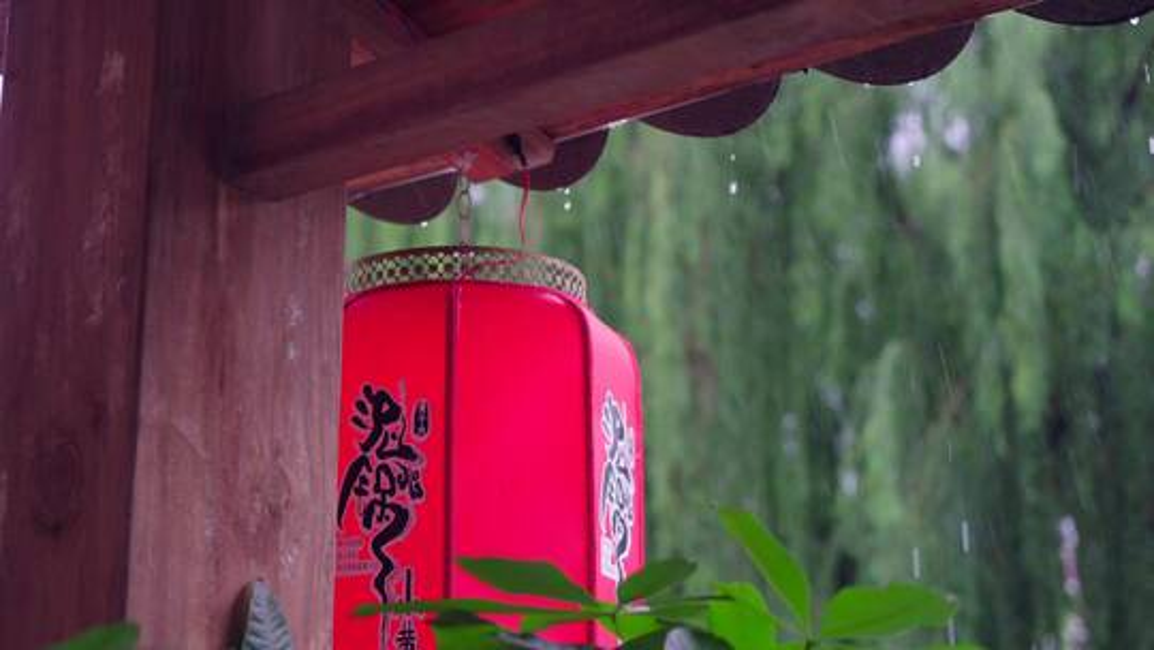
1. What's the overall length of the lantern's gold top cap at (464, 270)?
Approx. 0.24m.
